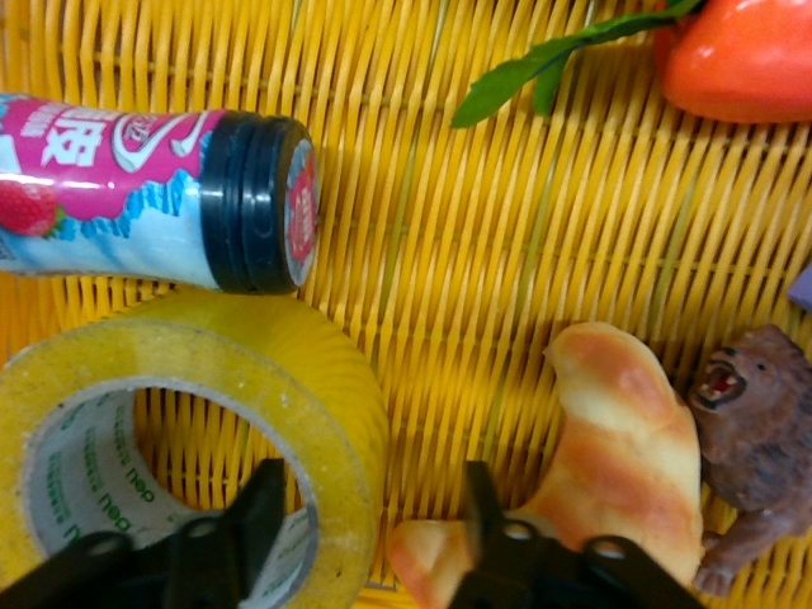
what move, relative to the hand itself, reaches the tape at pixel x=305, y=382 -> left by 15 millimetres, up by 45 millimetres, back by 37 millimetres
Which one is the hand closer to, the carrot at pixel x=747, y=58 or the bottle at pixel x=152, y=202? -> the bottle
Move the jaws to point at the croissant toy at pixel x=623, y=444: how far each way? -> right by 73 millimetres, up by 22 millimetres
